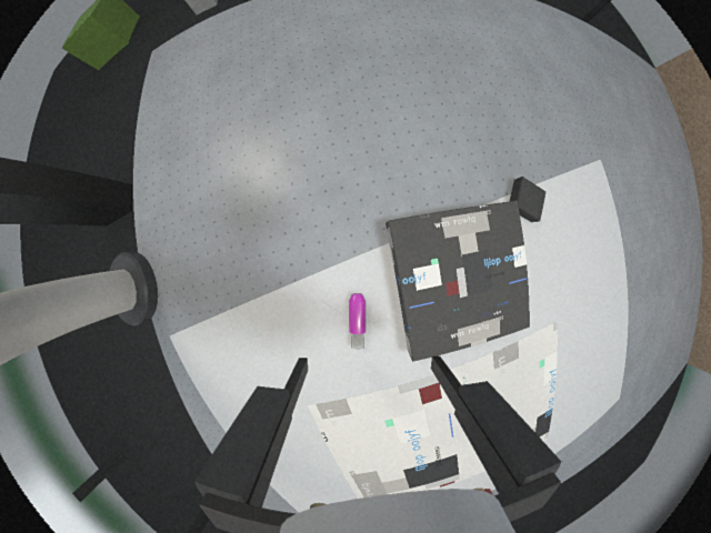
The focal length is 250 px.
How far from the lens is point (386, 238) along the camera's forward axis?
21.7 cm

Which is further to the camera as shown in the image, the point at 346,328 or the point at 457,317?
the point at 346,328

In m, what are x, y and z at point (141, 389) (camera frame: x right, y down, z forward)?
(-1.403, 0.805, 1.069)

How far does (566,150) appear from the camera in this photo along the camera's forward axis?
0.203 metres

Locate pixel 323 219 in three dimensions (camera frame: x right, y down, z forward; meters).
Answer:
(-0.028, -0.042, 0.217)

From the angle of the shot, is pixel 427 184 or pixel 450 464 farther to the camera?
pixel 450 464

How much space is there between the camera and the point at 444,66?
200mm

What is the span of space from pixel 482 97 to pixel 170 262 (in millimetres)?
387

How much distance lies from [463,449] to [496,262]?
0.239 metres

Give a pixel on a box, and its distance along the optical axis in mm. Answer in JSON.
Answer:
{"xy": [460, 277], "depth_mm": 193}

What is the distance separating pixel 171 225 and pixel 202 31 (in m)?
0.299

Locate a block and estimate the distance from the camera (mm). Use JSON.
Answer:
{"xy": [528, 199], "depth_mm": 193}

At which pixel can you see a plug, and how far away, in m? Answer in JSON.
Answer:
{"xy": [357, 320], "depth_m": 0.211}

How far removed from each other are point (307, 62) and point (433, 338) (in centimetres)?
30.4

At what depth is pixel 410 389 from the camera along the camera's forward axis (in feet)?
0.749

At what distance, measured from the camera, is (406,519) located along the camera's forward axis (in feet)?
0.087

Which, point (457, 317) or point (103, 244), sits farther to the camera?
point (103, 244)

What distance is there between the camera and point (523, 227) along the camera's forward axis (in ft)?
0.696

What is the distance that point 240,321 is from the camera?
0.743 feet

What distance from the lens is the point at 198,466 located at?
1114 mm
